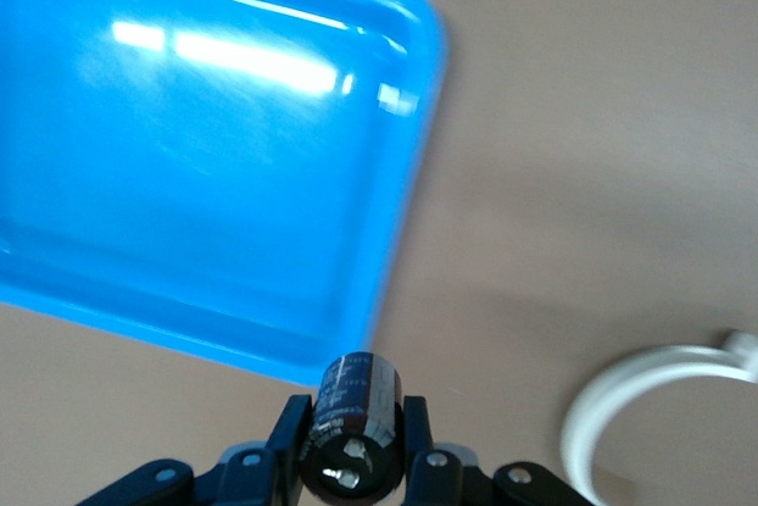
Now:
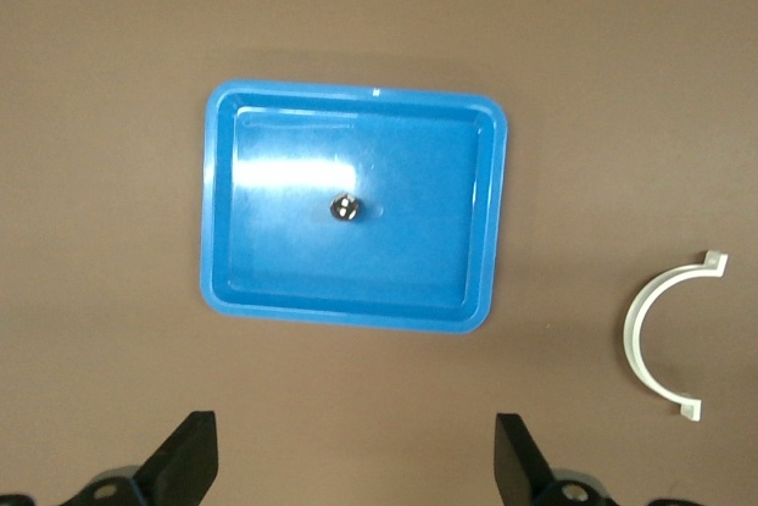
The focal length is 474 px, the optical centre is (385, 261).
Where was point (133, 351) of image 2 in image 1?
out of view
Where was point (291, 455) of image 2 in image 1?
[64, 480]
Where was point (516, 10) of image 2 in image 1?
out of view
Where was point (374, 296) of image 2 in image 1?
[192, 293]
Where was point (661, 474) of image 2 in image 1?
out of view
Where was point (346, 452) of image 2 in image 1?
hidden
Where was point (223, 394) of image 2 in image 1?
out of view
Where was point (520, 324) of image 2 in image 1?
[413, 379]
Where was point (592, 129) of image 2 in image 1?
[605, 83]
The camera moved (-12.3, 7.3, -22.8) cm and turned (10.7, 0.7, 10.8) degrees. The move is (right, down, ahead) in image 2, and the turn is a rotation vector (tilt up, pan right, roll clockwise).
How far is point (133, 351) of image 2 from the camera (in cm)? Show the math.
Match in image 1: out of view, so can't triangulate
Depth ≈ 58.1 cm
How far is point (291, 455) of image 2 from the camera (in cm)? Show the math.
Match in image 1: (64, 480)
Lens distortion: small
Without the rotation = (64, 480) rotated by (-10.7, -0.7, -10.8) degrees = (75, 670)
Parallax in x = 75 − 291 = -216 px
Pixels from centre = 75 − 385 = -310 px
Depth = (focal length × move right − pixels from centre × move ahead) ÷ parallax = (474 × (-12.3) − (-310) × (-22.8)) ÷ (-216) = (-5830.2 − 7068) ÷ (-216) = -12898.2 ÷ (-216) = 59.7 cm
